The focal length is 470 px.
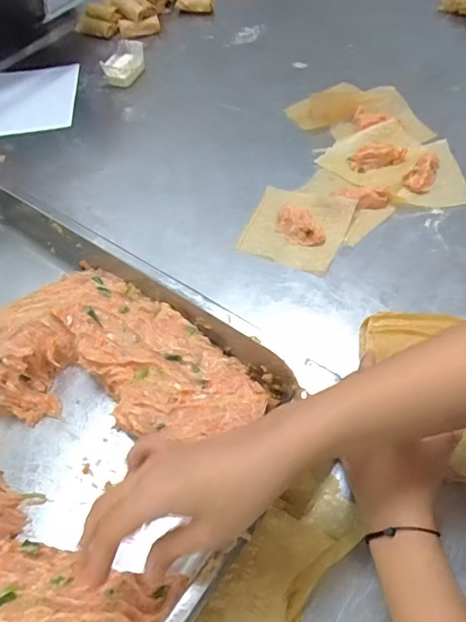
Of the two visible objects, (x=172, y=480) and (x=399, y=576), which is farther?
(x=399, y=576)

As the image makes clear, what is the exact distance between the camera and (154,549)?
11.37 inches

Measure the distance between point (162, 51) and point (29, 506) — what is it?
2.439ft

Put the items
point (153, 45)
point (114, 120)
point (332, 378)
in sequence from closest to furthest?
1. point (332, 378)
2. point (114, 120)
3. point (153, 45)

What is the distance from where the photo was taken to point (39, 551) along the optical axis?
367 mm

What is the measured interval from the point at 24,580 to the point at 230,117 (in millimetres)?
639

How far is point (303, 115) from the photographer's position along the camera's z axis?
68.0 centimetres

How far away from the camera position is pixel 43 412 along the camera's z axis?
44.9 cm

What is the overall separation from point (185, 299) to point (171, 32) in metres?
0.655

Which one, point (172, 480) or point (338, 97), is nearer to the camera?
point (172, 480)

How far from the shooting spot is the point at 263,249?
553 millimetres

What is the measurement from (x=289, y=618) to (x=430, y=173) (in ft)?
1.670

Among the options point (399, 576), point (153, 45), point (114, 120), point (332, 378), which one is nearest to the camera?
point (399, 576)

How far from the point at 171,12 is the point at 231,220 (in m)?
0.539

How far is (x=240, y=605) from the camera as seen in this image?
0.335m

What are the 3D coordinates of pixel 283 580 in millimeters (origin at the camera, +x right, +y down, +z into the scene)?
(37, 194, 341)

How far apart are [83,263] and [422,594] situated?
43.3 cm

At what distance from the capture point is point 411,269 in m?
0.524

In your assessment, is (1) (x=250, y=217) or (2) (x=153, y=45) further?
(2) (x=153, y=45)

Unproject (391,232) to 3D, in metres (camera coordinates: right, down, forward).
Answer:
(0.187, -0.092, 0.558)

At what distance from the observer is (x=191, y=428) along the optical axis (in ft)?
1.300

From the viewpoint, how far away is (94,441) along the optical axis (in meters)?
0.434

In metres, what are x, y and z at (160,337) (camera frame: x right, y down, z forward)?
(-0.068, 0.024, 0.441)
